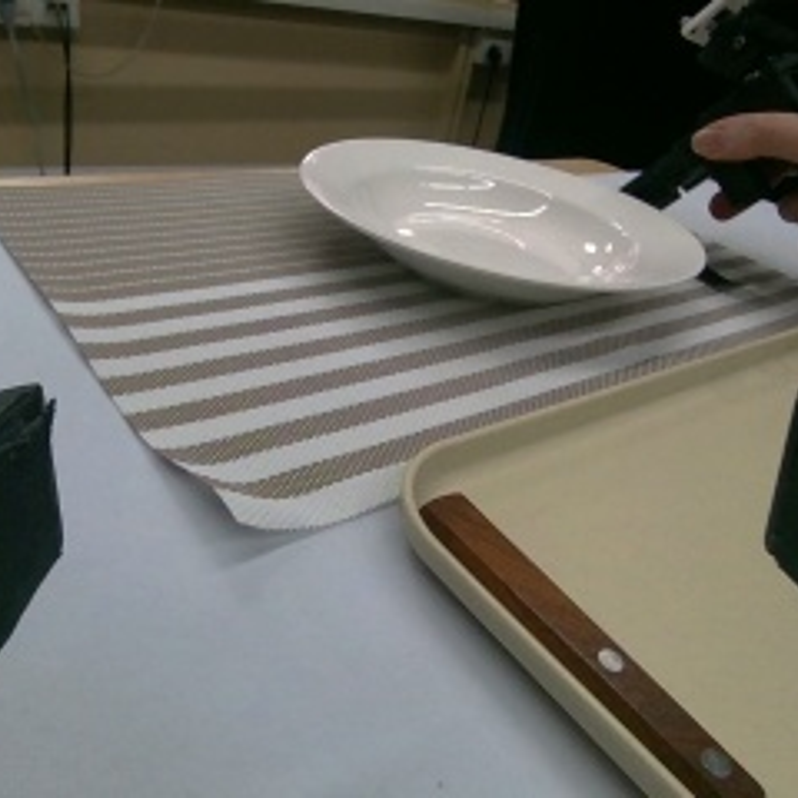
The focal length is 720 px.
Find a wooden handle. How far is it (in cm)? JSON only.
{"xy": [646, 709], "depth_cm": 15.4}
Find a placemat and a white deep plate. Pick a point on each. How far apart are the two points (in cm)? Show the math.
Placemat: pixel (290, 357), depth ≈ 28.2 cm
White deep plate: pixel (510, 227), depth ≈ 43.7 cm
Gap in the image plane ≈ 15.1 cm
Depth gap = 43.7 − 28.2 = 15.5 cm
Total distance = √(gap in the image plane² + depth gap²) = √(15.1² + 15.5²) = 21.6 cm
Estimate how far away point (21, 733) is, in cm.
14.4
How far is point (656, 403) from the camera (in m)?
0.289
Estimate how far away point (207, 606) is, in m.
0.176
